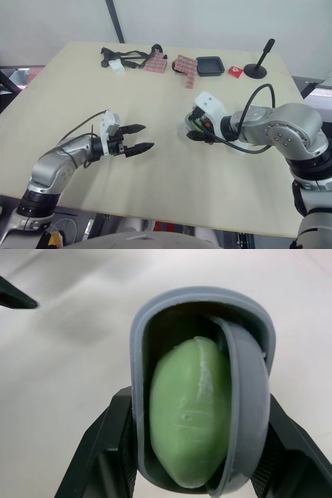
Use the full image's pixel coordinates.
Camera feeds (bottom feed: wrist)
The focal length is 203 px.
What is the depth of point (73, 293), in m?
0.203
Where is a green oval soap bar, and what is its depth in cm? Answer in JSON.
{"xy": [189, 414], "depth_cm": 5.5}
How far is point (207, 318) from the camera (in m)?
0.064
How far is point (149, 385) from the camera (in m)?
0.066
